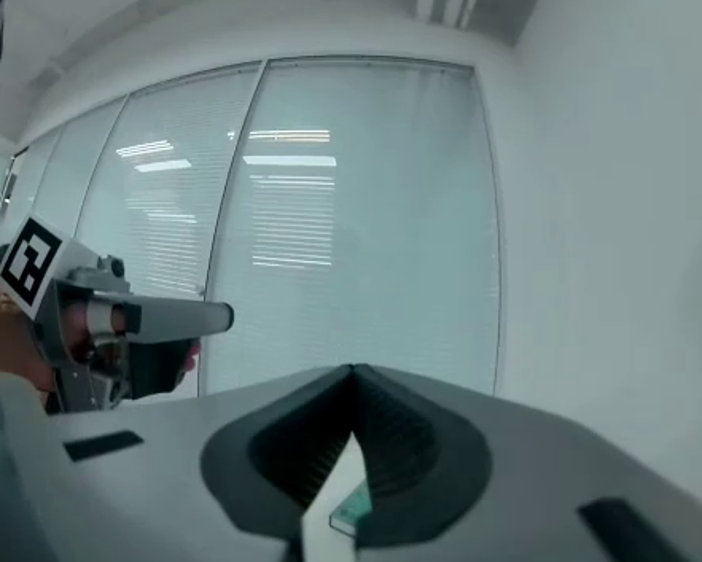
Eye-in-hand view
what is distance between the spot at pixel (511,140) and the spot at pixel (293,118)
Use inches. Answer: 38 in
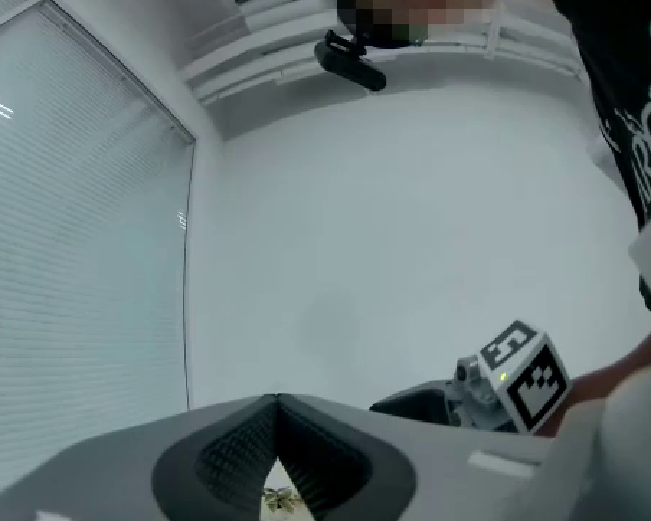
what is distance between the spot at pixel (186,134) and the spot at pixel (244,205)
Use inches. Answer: 22 in
